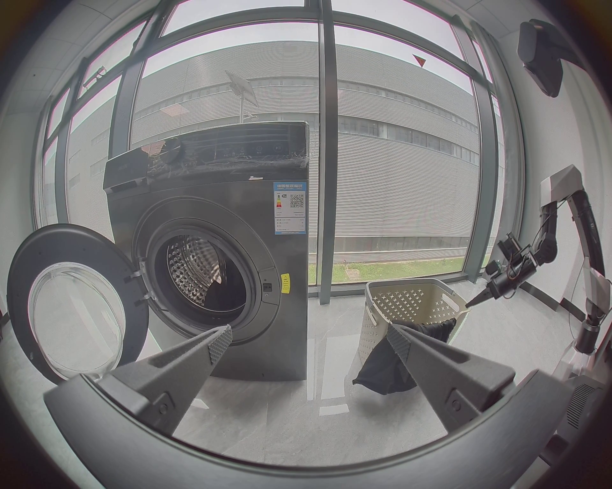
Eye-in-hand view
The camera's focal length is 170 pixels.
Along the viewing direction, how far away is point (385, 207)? It's roughly 102.9 centimeters from the lens.
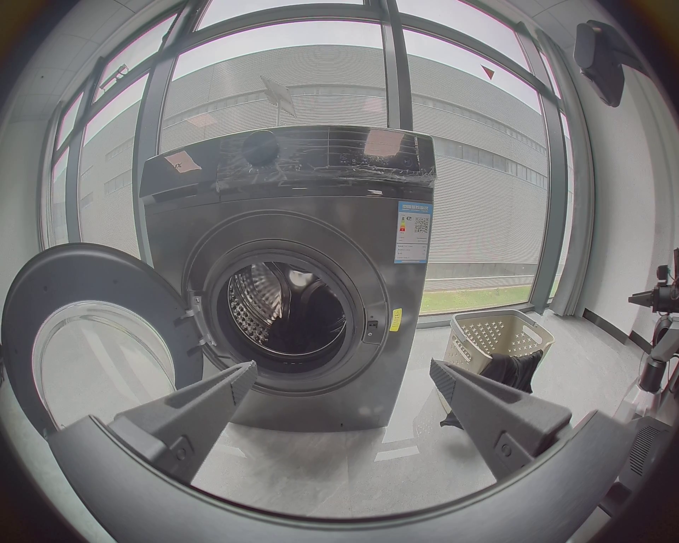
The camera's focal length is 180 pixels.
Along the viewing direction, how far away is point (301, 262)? It's roughly 32.1 centimeters from the lens.
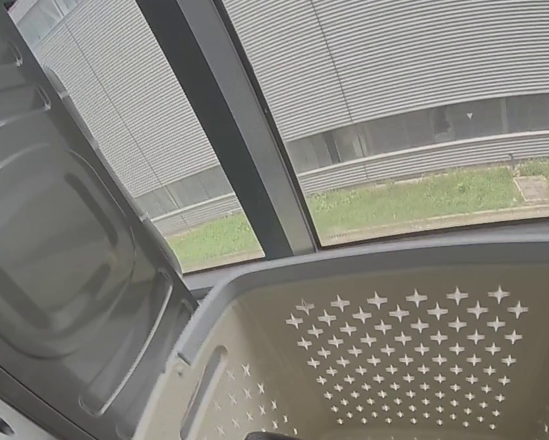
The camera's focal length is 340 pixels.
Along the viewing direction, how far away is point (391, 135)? It's roughly 72.5 centimeters from the lens.
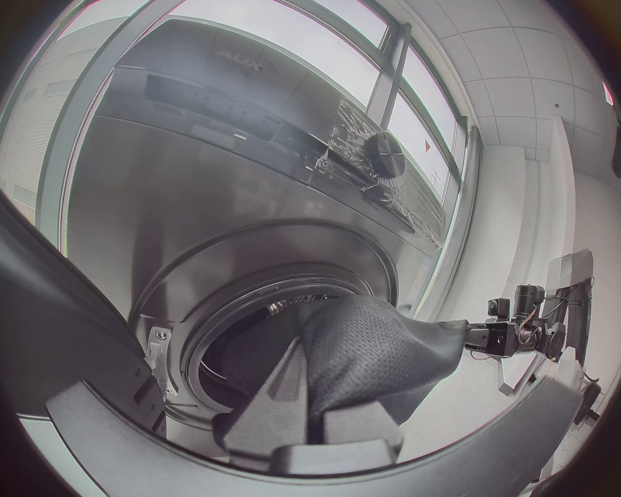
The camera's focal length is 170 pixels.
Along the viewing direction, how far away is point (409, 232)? It's roughly 25.9 centimeters from the lens.
